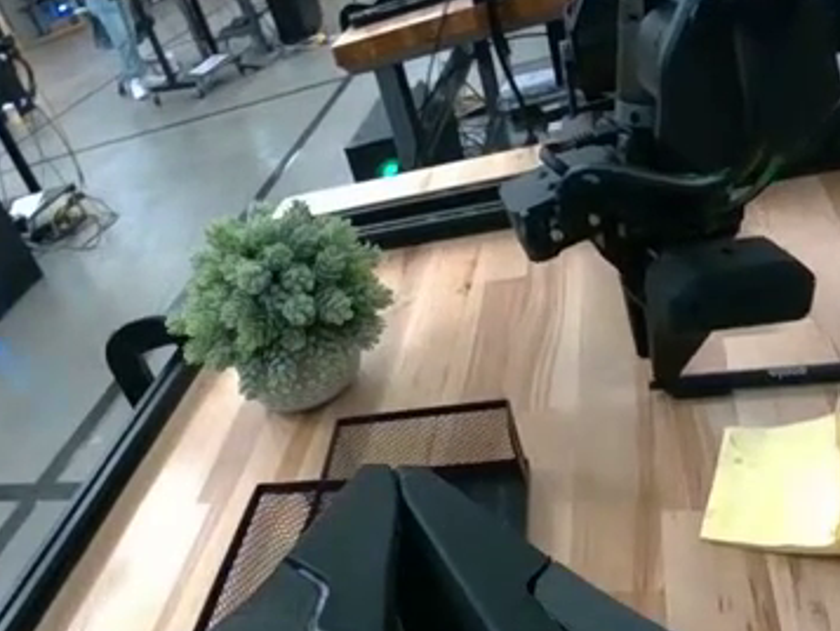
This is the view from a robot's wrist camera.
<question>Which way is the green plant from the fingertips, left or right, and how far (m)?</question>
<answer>Left 0.042m.</answer>
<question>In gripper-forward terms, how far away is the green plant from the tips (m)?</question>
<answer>0.364m.</answer>
